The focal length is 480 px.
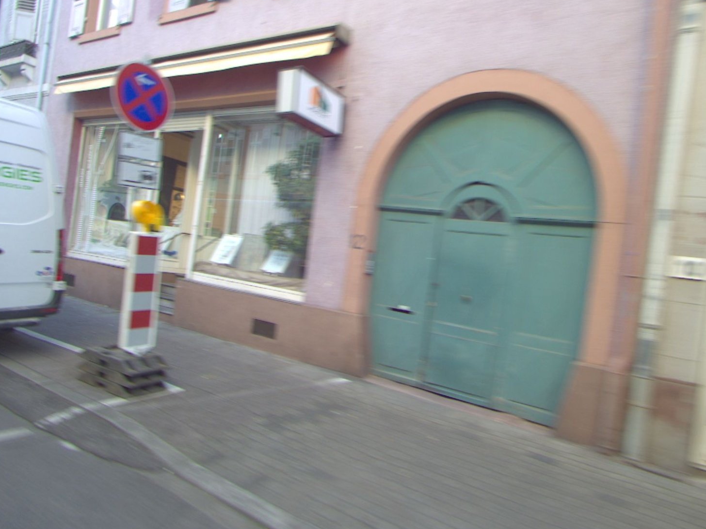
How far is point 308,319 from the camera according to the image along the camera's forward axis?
6253mm

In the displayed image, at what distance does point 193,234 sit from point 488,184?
614 cm

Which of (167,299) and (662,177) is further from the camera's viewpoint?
(167,299)

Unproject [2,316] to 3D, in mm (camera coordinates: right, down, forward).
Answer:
(-3503, 501, 4970)

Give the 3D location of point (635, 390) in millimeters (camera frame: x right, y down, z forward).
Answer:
(2520, 1078, 4123)

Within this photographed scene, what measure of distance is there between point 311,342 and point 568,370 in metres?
3.09

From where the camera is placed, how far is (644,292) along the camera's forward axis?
416 centimetres

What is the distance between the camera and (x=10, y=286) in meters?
5.05

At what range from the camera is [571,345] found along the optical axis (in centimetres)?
466

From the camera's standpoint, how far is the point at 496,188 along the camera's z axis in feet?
17.1

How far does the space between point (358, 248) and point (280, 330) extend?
5.26 ft

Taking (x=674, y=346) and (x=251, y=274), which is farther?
(x=251, y=274)

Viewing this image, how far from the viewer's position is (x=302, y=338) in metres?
6.25

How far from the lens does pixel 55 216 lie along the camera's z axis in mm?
5401

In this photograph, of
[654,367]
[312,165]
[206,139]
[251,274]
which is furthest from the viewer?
[206,139]

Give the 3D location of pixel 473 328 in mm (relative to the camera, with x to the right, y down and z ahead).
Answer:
(1345, 694, 5289)

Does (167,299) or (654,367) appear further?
(167,299)

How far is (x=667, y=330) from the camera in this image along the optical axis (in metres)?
4.07

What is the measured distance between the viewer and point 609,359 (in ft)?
14.0

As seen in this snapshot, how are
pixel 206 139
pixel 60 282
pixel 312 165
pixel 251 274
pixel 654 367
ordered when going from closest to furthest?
pixel 654 367 → pixel 60 282 → pixel 312 165 → pixel 251 274 → pixel 206 139

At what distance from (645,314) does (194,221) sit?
7801 millimetres

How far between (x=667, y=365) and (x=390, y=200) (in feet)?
11.1

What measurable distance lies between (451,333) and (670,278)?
2.24 m
